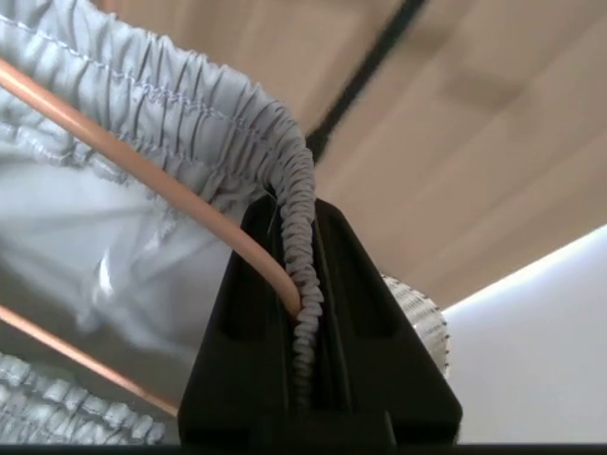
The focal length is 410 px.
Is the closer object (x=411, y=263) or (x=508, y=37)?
(x=508, y=37)

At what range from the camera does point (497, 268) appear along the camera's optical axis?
1179 mm

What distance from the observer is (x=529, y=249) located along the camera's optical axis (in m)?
1.110

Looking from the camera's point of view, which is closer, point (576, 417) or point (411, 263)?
point (576, 417)

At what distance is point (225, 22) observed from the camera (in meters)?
0.595

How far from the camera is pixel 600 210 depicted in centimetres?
97.7

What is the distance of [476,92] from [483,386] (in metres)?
0.729

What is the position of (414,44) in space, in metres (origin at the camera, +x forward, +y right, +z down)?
(0.641, 0.166, -0.277)

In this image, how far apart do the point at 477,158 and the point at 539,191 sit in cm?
18.4

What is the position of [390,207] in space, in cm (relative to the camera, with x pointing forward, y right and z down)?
(99.8, 20.2, -4.6)

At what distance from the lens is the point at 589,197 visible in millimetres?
931

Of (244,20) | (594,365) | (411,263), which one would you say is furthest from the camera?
(411,263)

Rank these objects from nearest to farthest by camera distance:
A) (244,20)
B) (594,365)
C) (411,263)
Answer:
(244,20) → (594,365) → (411,263)

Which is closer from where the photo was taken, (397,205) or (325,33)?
(325,33)

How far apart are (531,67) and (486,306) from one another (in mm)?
661

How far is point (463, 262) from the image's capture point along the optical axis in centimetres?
120.9

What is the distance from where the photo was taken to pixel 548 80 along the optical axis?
0.721m

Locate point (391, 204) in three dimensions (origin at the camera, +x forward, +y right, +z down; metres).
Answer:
(0.988, 0.203, -0.054)

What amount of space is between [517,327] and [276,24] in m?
0.896

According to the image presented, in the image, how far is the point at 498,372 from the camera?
1.054m

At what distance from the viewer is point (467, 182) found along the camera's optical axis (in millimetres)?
935

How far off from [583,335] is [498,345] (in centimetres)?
21.3

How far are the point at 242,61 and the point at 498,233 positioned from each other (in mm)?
779
